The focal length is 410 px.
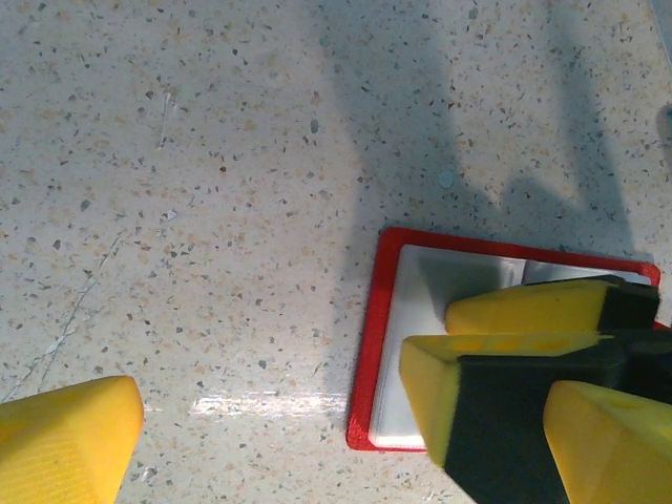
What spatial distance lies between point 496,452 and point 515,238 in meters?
0.117

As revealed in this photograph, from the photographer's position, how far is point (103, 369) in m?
0.168

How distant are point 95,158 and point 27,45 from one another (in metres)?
0.043

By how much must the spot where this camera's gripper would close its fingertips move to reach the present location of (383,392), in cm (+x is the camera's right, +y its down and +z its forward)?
(2.1, 3.3, 10.1)

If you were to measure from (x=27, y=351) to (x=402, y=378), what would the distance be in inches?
5.81

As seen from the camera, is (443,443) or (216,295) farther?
(216,295)

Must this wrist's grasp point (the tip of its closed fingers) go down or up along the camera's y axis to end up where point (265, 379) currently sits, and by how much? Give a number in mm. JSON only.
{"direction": "down", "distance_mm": 23}

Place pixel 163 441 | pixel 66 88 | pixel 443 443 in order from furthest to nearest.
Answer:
1. pixel 163 441
2. pixel 66 88
3. pixel 443 443

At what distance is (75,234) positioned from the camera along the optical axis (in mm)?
158

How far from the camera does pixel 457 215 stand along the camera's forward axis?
0.189 m

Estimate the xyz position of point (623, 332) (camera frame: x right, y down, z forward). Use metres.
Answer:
(0.077, 0.022, 0.108)

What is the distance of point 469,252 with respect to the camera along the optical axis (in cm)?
19.1

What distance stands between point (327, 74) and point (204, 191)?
7.0 cm

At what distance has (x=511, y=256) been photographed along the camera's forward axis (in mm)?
196

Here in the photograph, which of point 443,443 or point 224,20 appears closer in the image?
point 443,443

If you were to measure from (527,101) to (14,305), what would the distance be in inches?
9.21

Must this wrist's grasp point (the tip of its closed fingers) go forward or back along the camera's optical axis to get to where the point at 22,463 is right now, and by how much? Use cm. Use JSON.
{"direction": "back", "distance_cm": 3.2}

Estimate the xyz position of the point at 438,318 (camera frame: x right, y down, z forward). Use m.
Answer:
(0.049, 0.032, 0.195)

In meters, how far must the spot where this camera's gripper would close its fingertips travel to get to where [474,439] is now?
0.043

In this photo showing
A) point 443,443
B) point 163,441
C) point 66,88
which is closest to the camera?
point 443,443

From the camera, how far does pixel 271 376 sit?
0.183 meters

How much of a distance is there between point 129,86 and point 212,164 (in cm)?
4.1

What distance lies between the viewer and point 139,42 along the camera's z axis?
15.2cm

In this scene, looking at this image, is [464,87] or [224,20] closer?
[224,20]

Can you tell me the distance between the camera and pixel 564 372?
3.69 inches

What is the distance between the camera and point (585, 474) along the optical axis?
79 millimetres

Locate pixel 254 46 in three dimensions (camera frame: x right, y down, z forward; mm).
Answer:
(-32, -81, 160)
